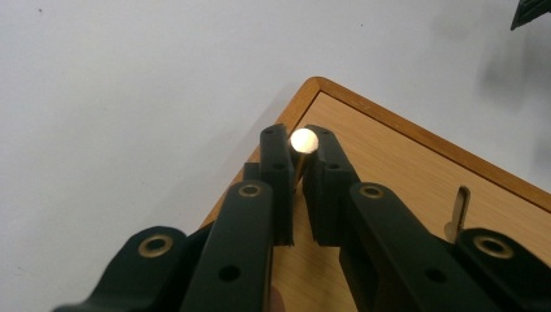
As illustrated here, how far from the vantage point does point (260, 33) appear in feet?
0.59

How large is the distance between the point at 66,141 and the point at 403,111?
0.585 ft

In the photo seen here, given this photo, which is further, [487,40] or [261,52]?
[487,40]

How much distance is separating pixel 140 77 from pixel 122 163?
51 millimetres

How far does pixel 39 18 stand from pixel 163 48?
0.239ft

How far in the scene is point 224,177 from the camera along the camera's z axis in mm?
135

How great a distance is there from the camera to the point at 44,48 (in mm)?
153

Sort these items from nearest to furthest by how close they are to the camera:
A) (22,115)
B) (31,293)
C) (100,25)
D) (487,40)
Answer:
1. (31,293)
2. (22,115)
3. (100,25)
4. (487,40)

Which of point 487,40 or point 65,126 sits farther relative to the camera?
point 487,40

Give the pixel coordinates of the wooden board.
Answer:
(403, 169)

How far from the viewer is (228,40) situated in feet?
0.57

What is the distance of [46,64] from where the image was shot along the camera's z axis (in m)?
0.15

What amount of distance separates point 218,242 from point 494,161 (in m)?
0.17

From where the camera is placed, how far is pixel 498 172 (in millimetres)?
133

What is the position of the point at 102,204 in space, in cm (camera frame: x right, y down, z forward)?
(-7.5, 2.1, 12.1)

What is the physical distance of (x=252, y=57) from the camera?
169 millimetres

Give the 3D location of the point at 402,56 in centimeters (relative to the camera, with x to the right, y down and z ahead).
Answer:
(8.5, -6.7, 18.8)

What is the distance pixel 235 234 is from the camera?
6.0 centimetres
